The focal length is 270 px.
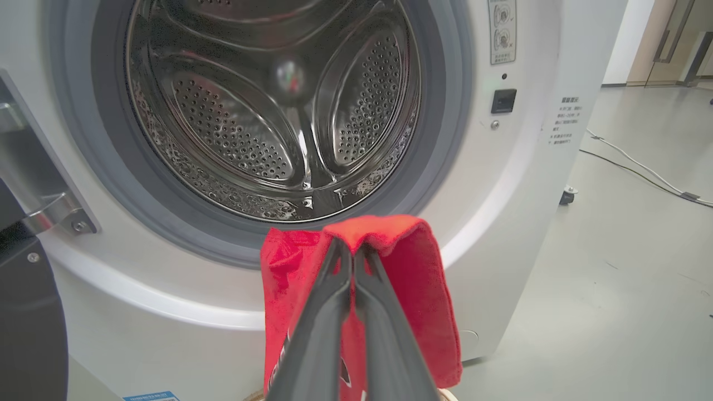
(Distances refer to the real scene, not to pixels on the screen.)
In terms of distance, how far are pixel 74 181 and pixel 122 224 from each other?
47 mm

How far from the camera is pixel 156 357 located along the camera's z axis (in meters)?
0.289

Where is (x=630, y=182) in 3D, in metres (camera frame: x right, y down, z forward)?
(1.065, -0.117, 1.011)

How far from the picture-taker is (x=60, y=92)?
16.9 centimetres

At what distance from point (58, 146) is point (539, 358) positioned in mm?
718

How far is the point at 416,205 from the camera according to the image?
0.845 feet

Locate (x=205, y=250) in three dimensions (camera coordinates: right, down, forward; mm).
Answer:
(-143, 36, 257)

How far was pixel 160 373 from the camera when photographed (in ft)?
1.020

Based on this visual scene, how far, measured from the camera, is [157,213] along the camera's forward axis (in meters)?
0.230

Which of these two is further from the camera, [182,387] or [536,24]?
[182,387]

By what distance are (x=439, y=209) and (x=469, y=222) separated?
3.6 centimetres

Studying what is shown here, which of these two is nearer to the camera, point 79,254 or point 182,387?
point 79,254

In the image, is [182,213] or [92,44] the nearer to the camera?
[92,44]

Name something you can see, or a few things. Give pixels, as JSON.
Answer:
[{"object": "thin cable", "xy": [638, 173]}, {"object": "steel drum", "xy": [267, 111]}]

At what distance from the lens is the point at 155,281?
259 mm

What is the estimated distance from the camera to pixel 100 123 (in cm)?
18.5

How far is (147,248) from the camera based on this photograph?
243mm

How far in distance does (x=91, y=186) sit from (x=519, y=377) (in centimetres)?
63.9
